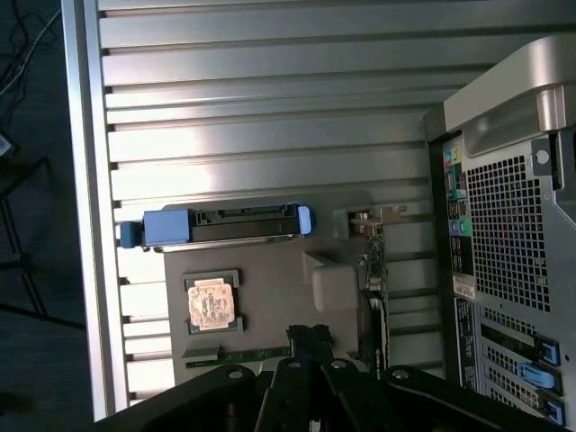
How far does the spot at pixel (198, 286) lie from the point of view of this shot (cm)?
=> Around 34.6 centimeters.
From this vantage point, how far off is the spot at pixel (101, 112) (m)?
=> Around 0.363 meters.
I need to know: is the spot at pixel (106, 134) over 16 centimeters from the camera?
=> Yes.
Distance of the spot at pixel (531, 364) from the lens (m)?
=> Around 0.256 meters.
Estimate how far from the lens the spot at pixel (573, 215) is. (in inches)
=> Around 8.6 inches.
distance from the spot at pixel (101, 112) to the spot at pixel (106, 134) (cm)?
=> Around 2.3 centimeters.
